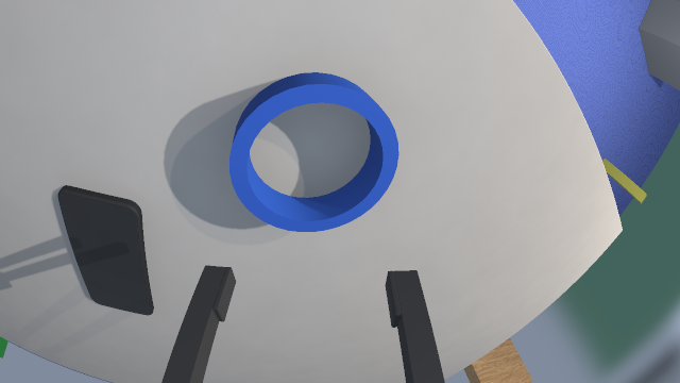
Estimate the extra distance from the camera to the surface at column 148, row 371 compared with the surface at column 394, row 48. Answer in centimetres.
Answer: 19.0 centimetres.
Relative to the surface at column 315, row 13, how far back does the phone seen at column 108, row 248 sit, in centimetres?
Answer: 4.5 centimetres.
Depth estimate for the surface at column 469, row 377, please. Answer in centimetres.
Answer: 97.3 centimetres.
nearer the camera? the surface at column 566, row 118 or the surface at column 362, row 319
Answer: The surface at column 566, row 118.
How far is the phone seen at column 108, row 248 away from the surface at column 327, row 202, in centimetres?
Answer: 17.8 centimetres.
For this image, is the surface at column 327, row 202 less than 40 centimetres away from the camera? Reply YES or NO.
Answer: YES.
